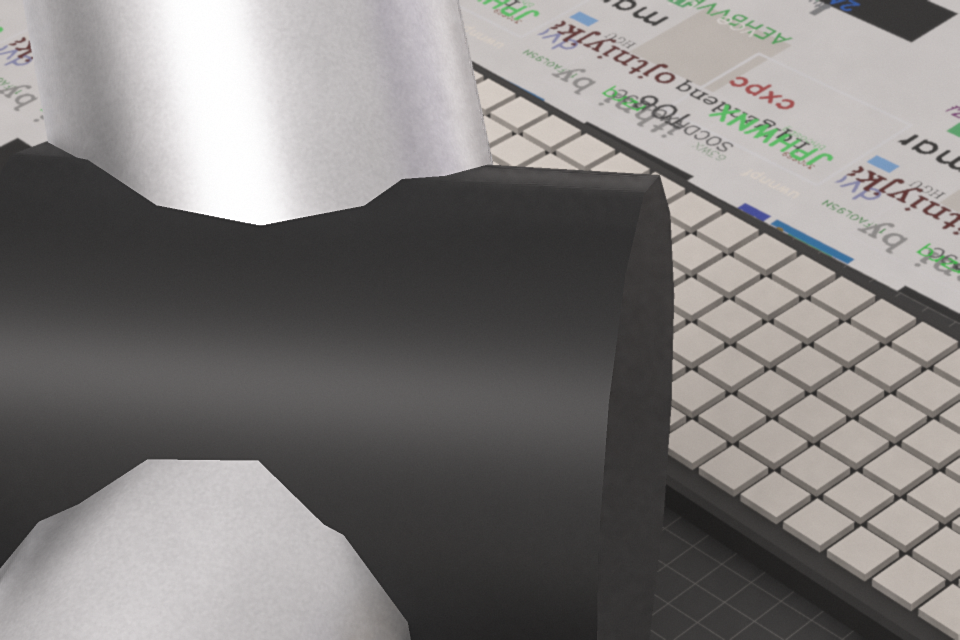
Question: Guess how far the spot at 347,420 is from the lens. [m]
Answer: The camera is 0.411 metres from the spot at 347,420.

Question: Guess how far the spot at 817,109 is from the lens. [m]
Answer: The camera is 2.545 metres from the spot at 817,109.

Question: Guess how far the spot at 830,213 is from the lens. [m]
Answer: The camera is 2.412 metres from the spot at 830,213.

